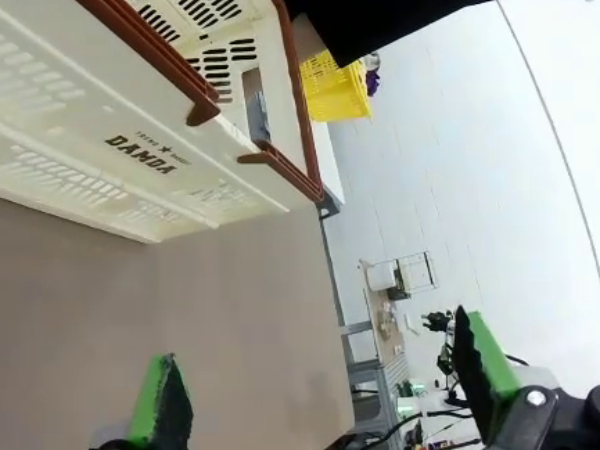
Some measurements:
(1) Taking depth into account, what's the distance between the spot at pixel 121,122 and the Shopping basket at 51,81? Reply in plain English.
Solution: 56 millimetres
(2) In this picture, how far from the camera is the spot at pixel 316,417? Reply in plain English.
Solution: Depth: 924 millimetres.
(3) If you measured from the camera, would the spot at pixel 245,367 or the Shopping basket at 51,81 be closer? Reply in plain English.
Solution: It looks like the Shopping basket at 51,81 is nearer.
